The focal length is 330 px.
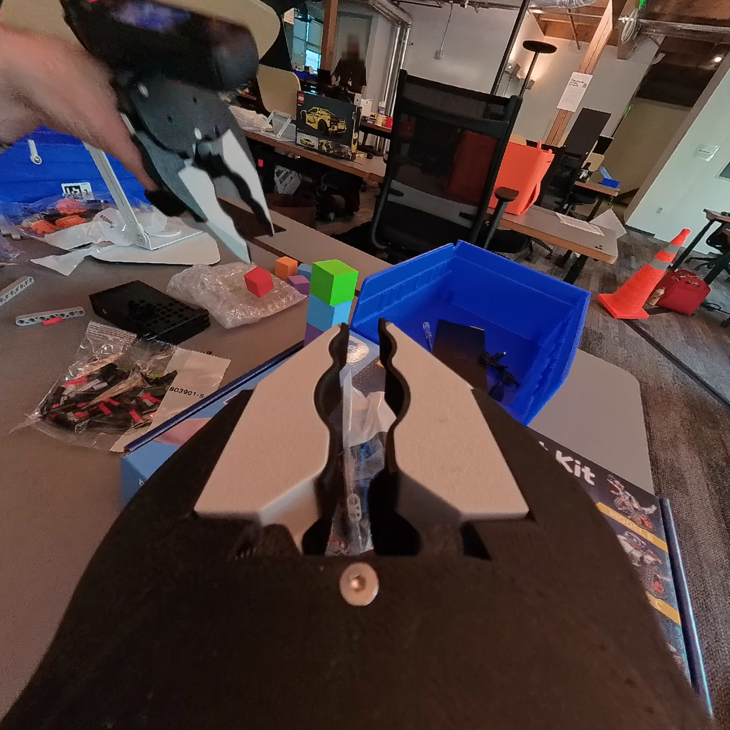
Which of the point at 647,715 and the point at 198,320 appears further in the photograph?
the point at 198,320

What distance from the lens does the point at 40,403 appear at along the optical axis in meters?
0.268

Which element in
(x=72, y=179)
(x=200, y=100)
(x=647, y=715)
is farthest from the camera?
(x=72, y=179)

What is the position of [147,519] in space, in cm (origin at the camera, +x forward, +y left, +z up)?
(6.2, 4.1, -2.9)

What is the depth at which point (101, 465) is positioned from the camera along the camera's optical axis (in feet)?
0.802

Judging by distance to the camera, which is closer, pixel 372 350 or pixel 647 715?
pixel 647 715

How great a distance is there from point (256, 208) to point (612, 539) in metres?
0.371

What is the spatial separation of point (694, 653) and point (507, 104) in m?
1.343

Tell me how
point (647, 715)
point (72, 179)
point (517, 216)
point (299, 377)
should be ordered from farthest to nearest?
point (517, 216), point (72, 179), point (299, 377), point (647, 715)

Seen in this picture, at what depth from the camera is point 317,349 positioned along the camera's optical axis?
0.111 meters

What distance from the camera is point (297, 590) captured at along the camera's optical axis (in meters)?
0.050

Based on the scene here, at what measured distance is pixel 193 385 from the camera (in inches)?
12.25

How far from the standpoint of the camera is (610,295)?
9.271 feet

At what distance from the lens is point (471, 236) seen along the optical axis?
137.0 centimetres

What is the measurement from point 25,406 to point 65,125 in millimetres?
221

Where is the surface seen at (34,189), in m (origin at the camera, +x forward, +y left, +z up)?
(0.492, 0.507, 0.272)

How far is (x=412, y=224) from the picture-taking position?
1.477 metres

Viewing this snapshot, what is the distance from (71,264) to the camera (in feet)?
1.379

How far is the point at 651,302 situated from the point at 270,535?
4132 mm

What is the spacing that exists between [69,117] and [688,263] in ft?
22.452

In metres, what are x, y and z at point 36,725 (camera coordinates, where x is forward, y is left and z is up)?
(0.041, 0.040, -0.044)

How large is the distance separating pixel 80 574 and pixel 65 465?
8.3 centimetres
